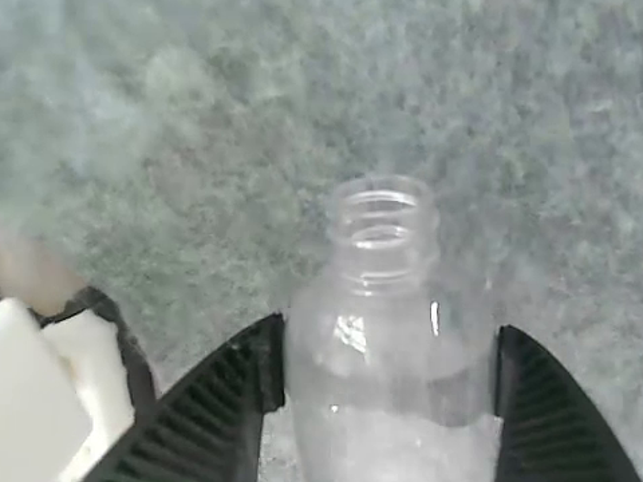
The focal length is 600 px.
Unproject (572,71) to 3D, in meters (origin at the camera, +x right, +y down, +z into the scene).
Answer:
(0.054, -0.036, 0.126)

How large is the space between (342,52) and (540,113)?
0.046 m

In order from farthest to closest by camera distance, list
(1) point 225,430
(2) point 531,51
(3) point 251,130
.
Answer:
(3) point 251,130 > (2) point 531,51 > (1) point 225,430

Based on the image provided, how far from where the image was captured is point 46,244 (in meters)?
0.174

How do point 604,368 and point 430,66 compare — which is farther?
point 604,368

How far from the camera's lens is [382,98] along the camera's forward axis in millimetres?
136

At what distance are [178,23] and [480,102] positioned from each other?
7.0cm

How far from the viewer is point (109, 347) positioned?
184 mm

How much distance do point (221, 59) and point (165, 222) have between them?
1.86 inches

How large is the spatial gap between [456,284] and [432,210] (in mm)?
22

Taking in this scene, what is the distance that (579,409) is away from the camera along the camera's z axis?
101 mm

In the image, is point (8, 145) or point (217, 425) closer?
point (217, 425)

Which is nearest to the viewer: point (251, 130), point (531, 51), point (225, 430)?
point (225, 430)

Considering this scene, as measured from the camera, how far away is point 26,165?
6.48 inches

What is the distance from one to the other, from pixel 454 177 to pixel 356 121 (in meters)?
0.027

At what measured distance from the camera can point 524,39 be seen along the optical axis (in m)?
0.125

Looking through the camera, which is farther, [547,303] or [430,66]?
[547,303]

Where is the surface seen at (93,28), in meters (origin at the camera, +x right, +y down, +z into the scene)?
(-0.052, -0.049, 0.144)

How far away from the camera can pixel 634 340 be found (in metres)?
0.150

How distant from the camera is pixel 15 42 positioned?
15.0cm

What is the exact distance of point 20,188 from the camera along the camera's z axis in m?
0.168

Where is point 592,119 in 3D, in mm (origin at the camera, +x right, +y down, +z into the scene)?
(60, -27, 130)

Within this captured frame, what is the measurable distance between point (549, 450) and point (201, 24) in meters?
0.112
